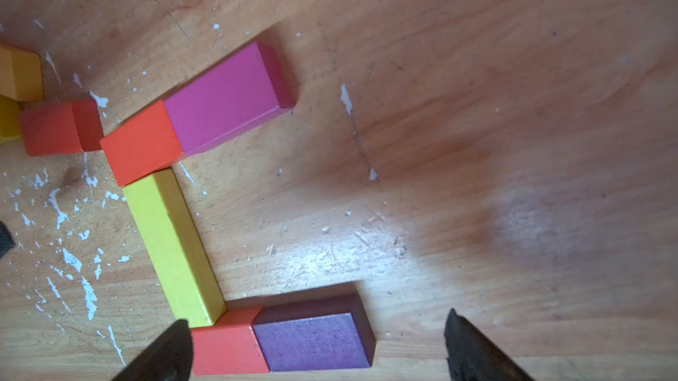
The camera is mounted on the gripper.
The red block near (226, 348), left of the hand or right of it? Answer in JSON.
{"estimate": "left"}
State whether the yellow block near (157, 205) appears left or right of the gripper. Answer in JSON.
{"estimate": "left"}
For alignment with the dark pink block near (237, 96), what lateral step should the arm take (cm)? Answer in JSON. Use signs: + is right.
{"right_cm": -3.8}
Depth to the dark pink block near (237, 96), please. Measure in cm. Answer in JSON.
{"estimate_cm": 12.5}
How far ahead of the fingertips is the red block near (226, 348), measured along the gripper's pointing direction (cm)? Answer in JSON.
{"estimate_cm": 4.0}
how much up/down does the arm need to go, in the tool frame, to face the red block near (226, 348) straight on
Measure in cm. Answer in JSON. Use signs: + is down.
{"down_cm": 6.9}
